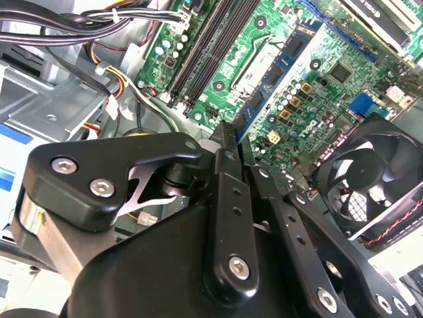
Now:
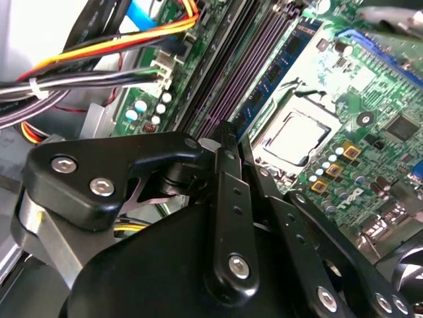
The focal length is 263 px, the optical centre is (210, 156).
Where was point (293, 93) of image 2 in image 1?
[267, 42]
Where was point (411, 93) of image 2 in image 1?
[344, 47]
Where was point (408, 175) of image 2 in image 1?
[347, 110]
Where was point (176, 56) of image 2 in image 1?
[192, 9]
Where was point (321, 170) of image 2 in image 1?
[286, 101]
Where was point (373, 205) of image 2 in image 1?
[325, 134]
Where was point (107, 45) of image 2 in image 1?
out of view
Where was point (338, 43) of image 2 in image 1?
[295, 8]
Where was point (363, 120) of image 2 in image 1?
[314, 65]
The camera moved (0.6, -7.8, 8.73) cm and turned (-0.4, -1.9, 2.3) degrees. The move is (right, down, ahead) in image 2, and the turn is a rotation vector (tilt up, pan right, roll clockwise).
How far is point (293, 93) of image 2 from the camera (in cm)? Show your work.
Same point in image 1: (267, 42)
Lens distortion: small
Without the rotation = (267, 42) rotated by (0.4, 1.9, -2.3) degrees = (272, 37)
Disparity in y = 37 − 93 = -56 px
Pixels from centre = 37 − 156 = -119 px
Depth = (focal length × move down − pixels from centre × move ahead) / disparity = (263 × (-7.8) − (-119) × 8.73) / (-56) = (-2051.4 − (-1038.87)) / (-56) = -1012.53 / (-56) = 18.1 cm
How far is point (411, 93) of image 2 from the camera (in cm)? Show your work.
Same point in image 1: (344, 47)
Lens distortion: small
Without the rotation = (344, 47) rotated by (0.4, 1.9, -2.3) degrees = (351, 37)
Disparity in x = 351 − 411 = -60 px
Pixels from centre = 351 − 210 = 141 px
Depth = (focal length × move right − pixels from centre × move ahead) / disparity = (263 × 0.6 − 141 × 8.73) / (-60) = (157.8 − 1230.93) / (-60) = -1073.13 / (-60) = 17.9 cm
